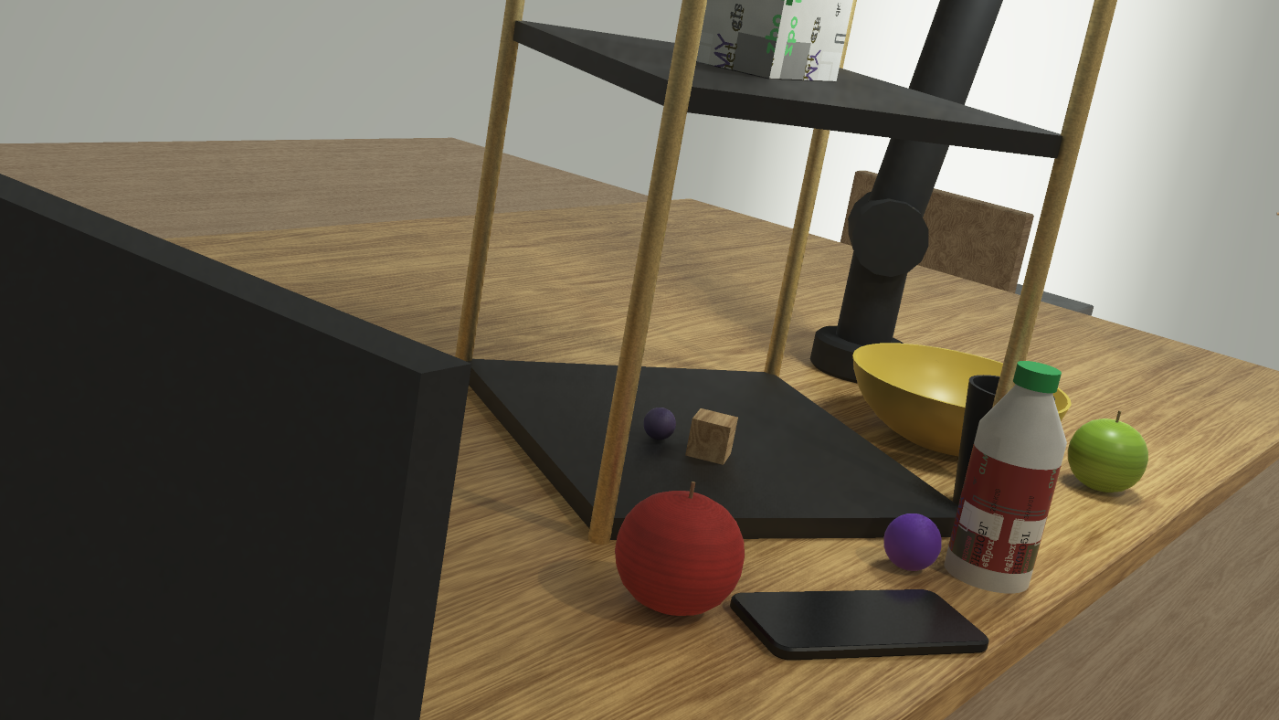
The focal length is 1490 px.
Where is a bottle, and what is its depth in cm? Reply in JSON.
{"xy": [1009, 485], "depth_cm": 100.6}
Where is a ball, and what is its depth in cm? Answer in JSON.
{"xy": [912, 542], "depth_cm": 101.6}
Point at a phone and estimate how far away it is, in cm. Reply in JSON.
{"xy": [857, 624], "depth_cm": 91.8}
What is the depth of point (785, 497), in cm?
108.8
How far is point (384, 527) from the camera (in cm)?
41.0
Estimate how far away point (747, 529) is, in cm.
104.0
